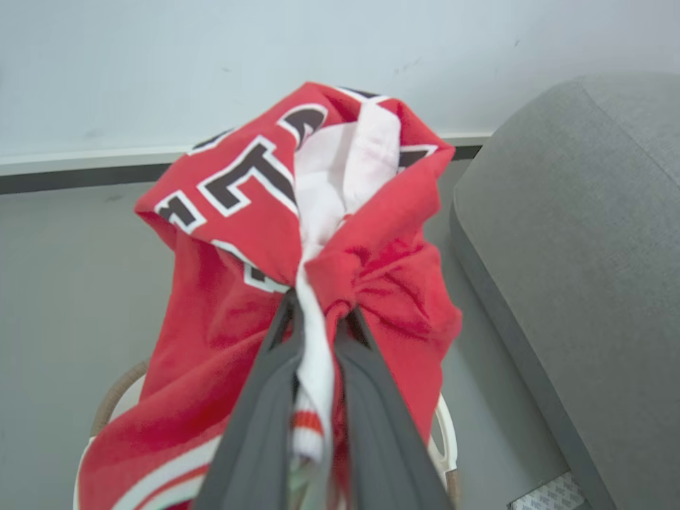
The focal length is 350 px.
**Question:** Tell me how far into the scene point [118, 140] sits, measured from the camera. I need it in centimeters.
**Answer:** Looks like 50.9 cm.

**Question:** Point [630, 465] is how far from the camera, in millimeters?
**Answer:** About 359 mm from the camera.

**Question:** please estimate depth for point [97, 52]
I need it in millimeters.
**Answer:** Its depth is about 408 mm.

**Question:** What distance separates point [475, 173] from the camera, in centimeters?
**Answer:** Depth: 52.0 cm.

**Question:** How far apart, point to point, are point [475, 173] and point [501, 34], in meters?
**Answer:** Looks like 0.261 m.

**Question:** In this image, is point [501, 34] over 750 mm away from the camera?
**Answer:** no

